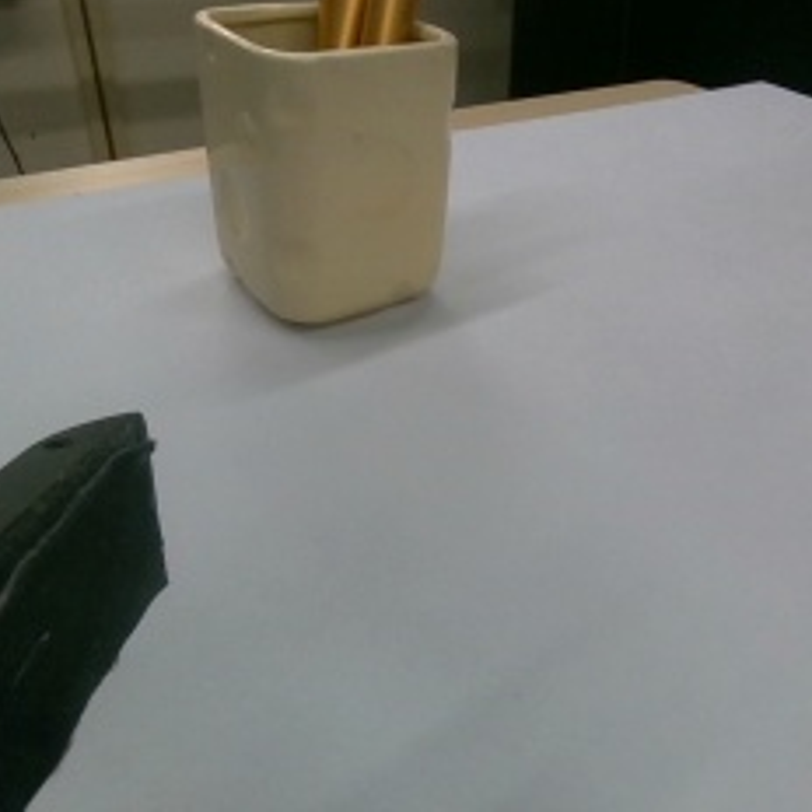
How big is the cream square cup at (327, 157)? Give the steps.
True size ≈ 10.2 cm
Edges: (327, 50), (327, 320)
Size in pixels = 320 - 50 = 270 px
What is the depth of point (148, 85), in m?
1.428
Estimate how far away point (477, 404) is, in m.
0.283
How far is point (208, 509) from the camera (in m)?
0.232
